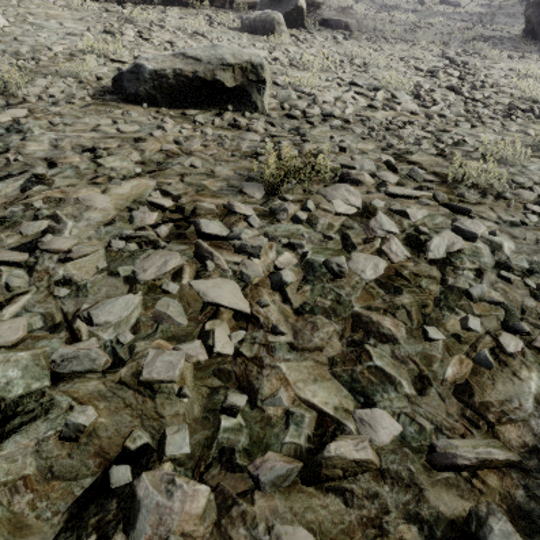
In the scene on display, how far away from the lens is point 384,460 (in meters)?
1.01

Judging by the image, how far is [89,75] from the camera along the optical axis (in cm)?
391

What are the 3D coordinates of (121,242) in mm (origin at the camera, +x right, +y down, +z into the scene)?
(-557, -114, 1710)

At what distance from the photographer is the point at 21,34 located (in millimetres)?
5008

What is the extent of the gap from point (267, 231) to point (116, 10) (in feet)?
23.9

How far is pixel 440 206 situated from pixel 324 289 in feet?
3.24

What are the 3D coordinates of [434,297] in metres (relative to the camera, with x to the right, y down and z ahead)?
(0.58, 0.09, 1.51)

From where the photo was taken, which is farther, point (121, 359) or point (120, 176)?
point (120, 176)

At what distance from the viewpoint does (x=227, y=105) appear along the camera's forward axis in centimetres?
340

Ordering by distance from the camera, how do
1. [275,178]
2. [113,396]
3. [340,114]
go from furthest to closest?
[340,114] > [275,178] > [113,396]

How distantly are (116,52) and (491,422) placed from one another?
4.92 m

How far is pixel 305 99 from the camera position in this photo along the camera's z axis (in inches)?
156

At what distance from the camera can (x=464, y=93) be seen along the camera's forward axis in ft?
15.8

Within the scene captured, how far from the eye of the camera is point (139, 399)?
114 centimetres

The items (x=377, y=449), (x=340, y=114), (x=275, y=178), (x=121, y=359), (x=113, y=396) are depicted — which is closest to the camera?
(x=377, y=449)

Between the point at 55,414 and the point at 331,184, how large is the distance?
1669 mm

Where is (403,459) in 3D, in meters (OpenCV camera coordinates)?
(0.31, 0.42, 1.02)

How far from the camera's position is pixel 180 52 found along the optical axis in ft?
10.7

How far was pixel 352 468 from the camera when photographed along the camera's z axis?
0.97m

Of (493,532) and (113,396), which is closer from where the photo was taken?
(493,532)

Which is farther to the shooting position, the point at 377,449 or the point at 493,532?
the point at 377,449

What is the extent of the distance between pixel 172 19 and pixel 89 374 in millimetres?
7807

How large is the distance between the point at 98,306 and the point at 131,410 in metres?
0.39
